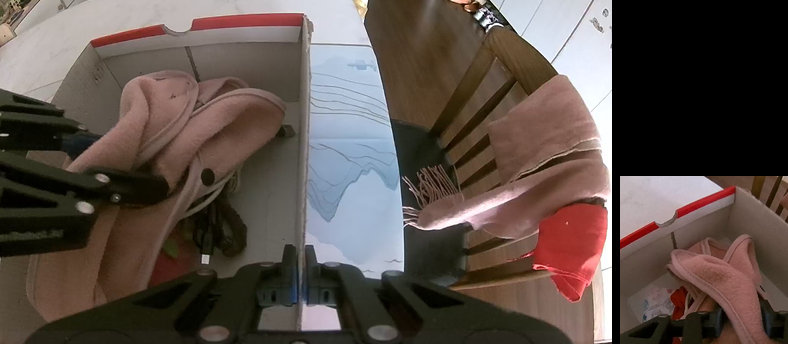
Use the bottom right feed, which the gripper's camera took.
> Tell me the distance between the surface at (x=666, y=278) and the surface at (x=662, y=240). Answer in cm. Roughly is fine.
7
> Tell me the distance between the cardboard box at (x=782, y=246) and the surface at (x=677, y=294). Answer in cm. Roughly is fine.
15
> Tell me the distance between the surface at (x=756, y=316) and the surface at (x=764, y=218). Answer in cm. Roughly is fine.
14
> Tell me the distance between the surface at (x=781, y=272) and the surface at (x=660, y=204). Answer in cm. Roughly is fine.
27
